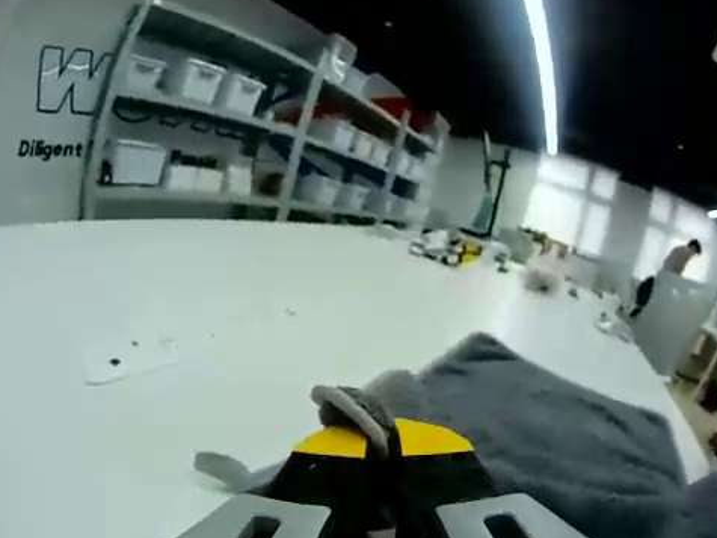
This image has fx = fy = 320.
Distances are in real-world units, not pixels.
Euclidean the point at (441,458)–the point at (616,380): 21.0 in
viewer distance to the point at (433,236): 46.7 in
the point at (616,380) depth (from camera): 15.3 in
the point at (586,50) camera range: 83.4 in
